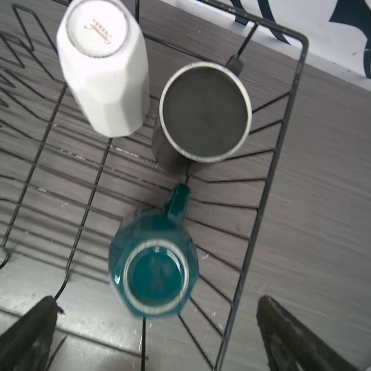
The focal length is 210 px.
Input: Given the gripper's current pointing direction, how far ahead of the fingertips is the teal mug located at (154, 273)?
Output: About 1.8 in.
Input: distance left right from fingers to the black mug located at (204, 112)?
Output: Right by 1.6 in.
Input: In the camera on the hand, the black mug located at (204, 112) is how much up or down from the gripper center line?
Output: Up by 2.4 in.
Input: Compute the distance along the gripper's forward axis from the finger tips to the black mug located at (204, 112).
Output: About 4.8 in.
